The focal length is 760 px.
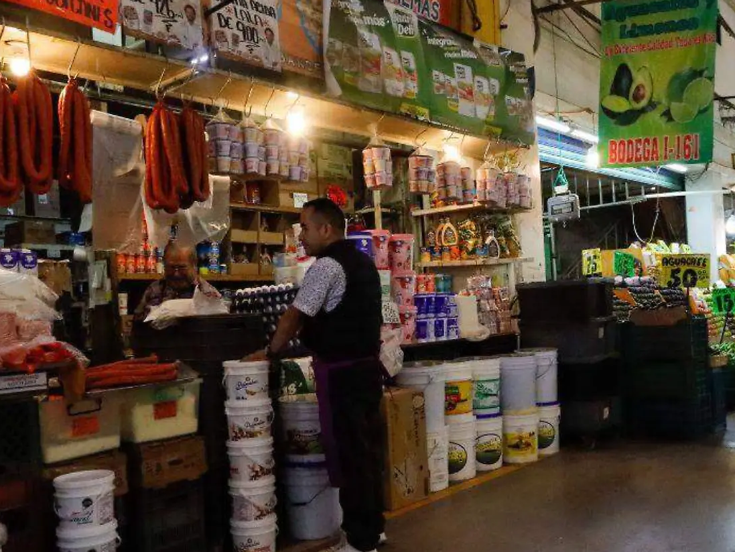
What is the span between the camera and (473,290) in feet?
23.0

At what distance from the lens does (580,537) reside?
4120mm

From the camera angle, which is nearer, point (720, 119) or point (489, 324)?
point (489, 324)

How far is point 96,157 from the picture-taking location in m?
5.43

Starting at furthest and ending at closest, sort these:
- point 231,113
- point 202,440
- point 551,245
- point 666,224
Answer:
point 666,224, point 551,245, point 231,113, point 202,440

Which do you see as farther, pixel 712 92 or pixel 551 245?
pixel 551 245

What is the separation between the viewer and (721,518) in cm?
429

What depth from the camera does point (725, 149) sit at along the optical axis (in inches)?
605

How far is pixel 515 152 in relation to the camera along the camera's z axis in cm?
869

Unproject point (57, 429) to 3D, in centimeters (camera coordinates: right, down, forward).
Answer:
(-146, 72, 364)

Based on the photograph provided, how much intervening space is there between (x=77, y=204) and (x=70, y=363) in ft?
15.9

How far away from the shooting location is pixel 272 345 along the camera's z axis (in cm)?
407

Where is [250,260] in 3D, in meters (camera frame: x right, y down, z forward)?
(-1.20, -0.15, 7.92)

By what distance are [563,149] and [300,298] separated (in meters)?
7.35

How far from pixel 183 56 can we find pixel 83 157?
214 centimetres

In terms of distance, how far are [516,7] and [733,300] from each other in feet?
16.5

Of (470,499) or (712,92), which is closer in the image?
(470,499)

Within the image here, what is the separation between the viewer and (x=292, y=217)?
833 cm

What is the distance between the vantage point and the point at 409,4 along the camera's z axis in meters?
8.30

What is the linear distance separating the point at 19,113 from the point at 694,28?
649cm

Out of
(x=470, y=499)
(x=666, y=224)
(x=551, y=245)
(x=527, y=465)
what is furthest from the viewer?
(x=666, y=224)

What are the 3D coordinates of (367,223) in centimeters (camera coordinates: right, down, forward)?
(1, -58, 856)

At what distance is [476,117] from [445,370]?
3.36 meters
